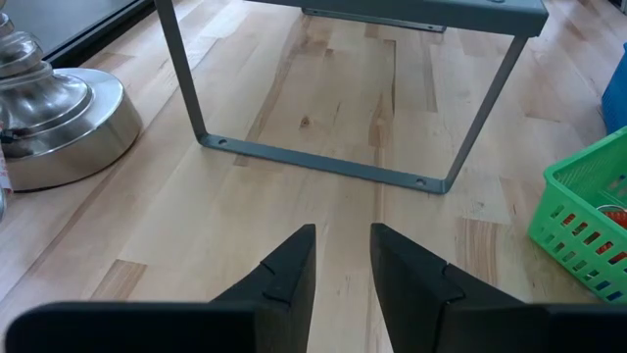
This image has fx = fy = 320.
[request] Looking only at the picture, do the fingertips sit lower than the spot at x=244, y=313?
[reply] no
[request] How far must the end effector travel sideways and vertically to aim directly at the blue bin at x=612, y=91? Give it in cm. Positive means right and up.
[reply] (+28.4, +3.1)
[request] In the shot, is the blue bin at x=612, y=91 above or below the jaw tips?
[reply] above
